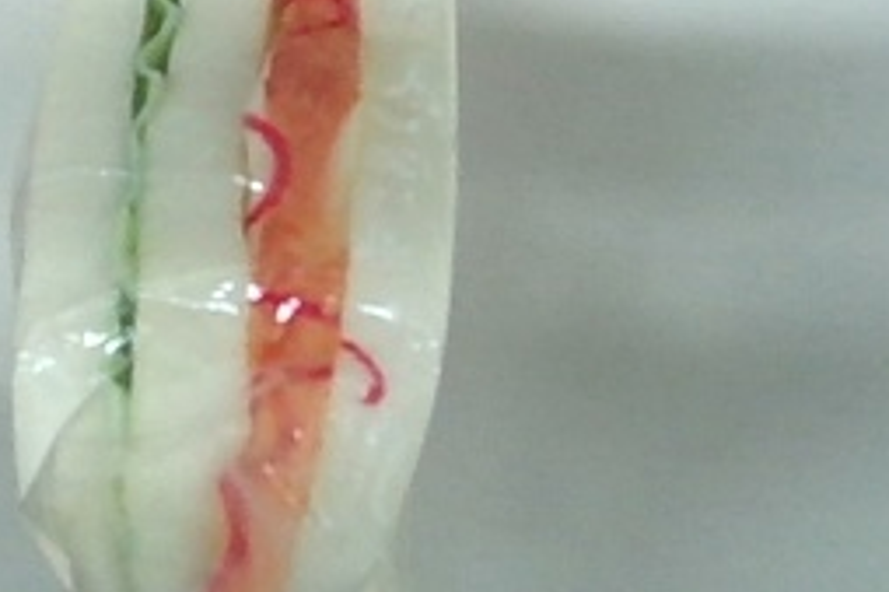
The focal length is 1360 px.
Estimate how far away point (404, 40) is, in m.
0.16
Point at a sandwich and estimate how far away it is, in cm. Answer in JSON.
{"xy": [232, 257], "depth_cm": 15.0}
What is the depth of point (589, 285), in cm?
25.9
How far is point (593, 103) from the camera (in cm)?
25.0
